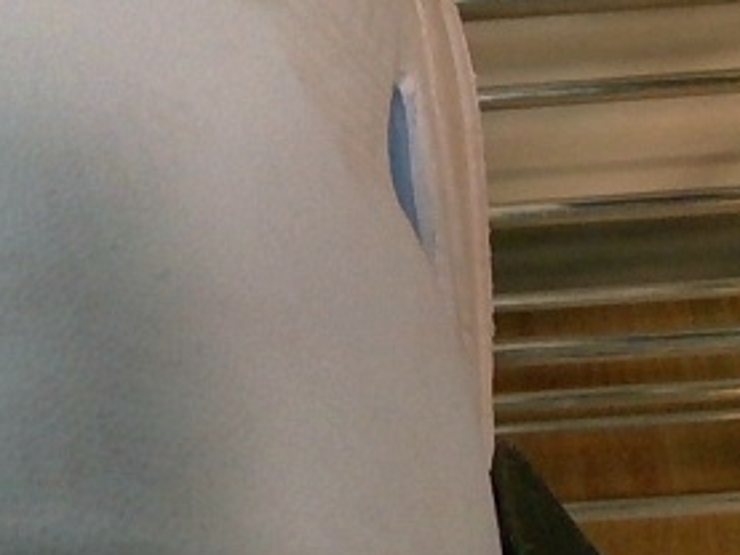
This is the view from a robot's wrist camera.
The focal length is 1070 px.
Need depth of the spot at (313, 17) from the camera. Report lengths in mm. A rough figure will do. Just the number.
82
How far is the spot at (94, 337) from where the picture was taken? Report lengths in mm. A rough figure will do. Just the number.
62
Work out how far the spot at (236, 500) is from the camera's viewpoint. Report lengths in mm. A rough figure will do. Just the number.
63
If you stretched a string from the spot at (22, 241) straight to the spot at (94, 337), how long would it be? Report lengths in mm. A rough figure will do. Just the number.
7
What's the distance to the spot at (169, 86) from the camera position? Report lengths in mm. A rough figure will do. Just the number.
69
Range to the spot at (22, 241)? Report lengths in mm. A rough figure will do. Just the number.
63
